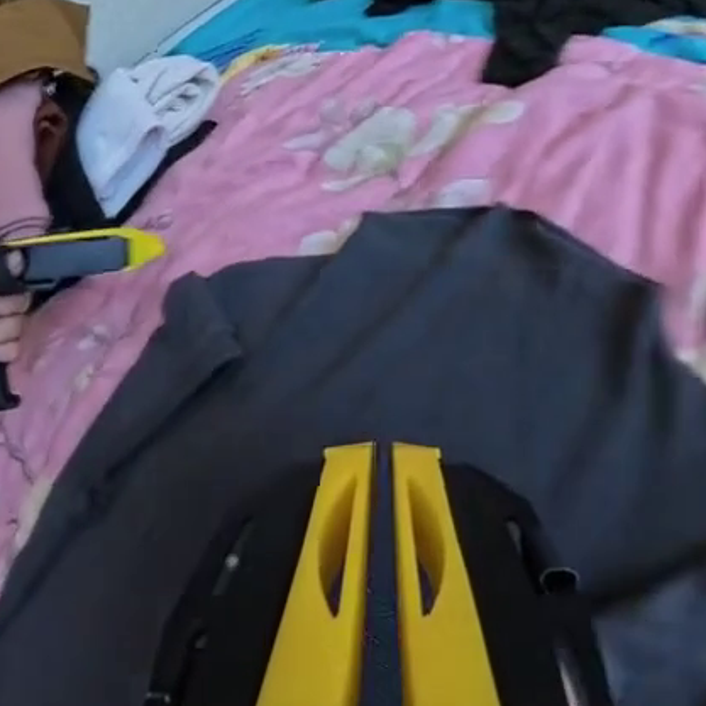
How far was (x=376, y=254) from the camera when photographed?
0.932 ft

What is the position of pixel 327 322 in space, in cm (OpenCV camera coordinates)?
(-1.5, -1.8, 27.5)

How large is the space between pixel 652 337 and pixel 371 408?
13.7 cm

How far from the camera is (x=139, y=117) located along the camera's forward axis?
1.472ft

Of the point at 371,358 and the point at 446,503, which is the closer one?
the point at 446,503

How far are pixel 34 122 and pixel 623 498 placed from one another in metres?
0.57

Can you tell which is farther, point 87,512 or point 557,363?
point 87,512

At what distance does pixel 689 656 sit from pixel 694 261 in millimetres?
182

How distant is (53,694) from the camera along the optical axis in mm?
208

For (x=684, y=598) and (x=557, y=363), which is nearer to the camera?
(x=684, y=598)

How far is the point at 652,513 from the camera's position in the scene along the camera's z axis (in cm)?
15.3

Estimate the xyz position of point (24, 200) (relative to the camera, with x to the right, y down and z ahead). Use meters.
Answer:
(-0.300, -0.153, 0.377)

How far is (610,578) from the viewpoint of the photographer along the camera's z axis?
0.15 m

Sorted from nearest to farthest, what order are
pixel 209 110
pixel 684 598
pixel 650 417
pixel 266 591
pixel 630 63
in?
pixel 266 591 < pixel 684 598 < pixel 650 417 < pixel 630 63 < pixel 209 110

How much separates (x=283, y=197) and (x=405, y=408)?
0.23m

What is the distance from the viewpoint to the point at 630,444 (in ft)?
0.56

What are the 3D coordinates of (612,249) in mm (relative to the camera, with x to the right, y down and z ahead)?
(133, -59, 227)

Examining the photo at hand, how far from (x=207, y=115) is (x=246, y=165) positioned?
0.692 feet

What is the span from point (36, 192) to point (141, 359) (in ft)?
0.74

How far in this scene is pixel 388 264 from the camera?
27.8 cm

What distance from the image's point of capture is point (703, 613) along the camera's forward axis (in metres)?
0.12

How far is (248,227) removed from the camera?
37.4 cm

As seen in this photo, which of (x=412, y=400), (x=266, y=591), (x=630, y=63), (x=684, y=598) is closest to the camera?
(x=266, y=591)
